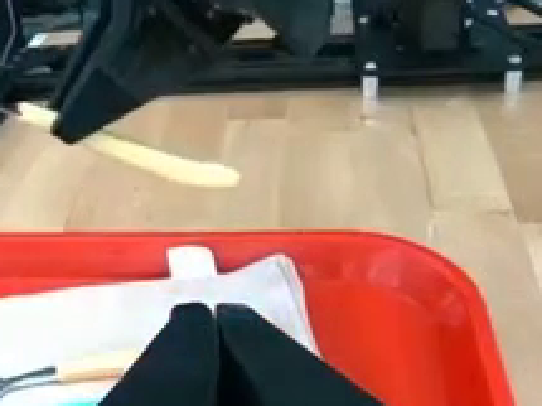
<question>Any idea how far the surface at column 230, row 364 is from the surface at column 59, row 298?
A. 0.171 m
B. 0.375 m</question>
<answer>B. 0.375 m</answer>
<question>In terms of depth, which comes first from the camera: the surface at column 155, row 203 or the surface at column 349, row 266?
A. the surface at column 349, row 266
B. the surface at column 155, row 203</question>
<answer>A. the surface at column 349, row 266</answer>
<question>From the camera, how far is the surface at column 230, row 364?
A. 0.022 m
B. 0.087 m
C. 0.011 m
D. 0.044 m</question>
<answer>B. 0.087 m</answer>
<question>I'd like to know the distance between the surface at column 349, row 266 and the surface at column 472, row 51.
A. 0.292 m
B. 0.028 m
C. 0.060 m
D. 0.133 m</question>
<answer>A. 0.292 m</answer>
<question>What's the length of the vector from the surface at column 155, row 203 to the surface at column 402, row 344?
A. 0.138 m
B. 0.299 m
C. 0.203 m</question>
<answer>C. 0.203 m</answer>
